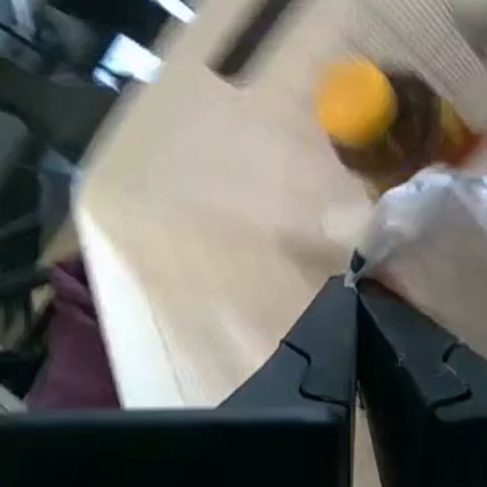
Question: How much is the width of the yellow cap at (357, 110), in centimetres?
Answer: Roughly 4.9 cm.

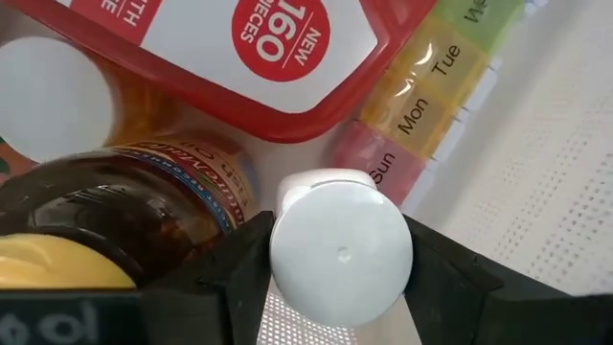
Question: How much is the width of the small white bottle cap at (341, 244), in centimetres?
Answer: Roughly 3.8 cm.

